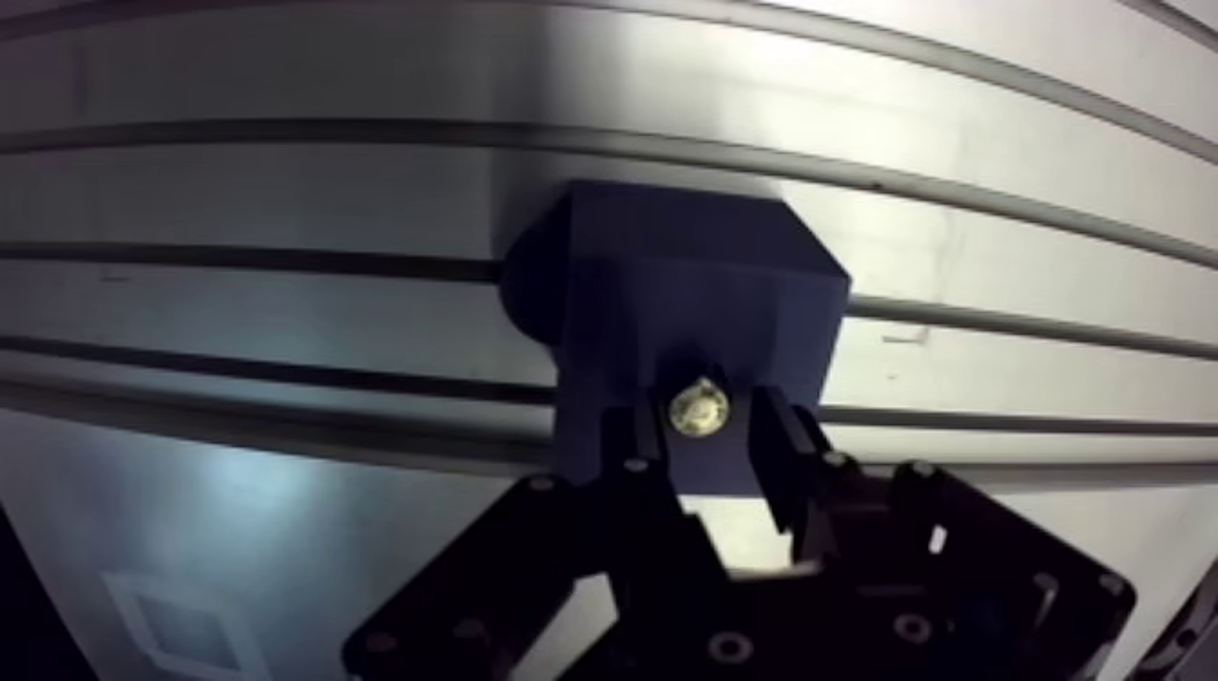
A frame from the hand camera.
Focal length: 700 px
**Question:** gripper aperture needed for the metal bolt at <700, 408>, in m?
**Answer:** 0.016 meters

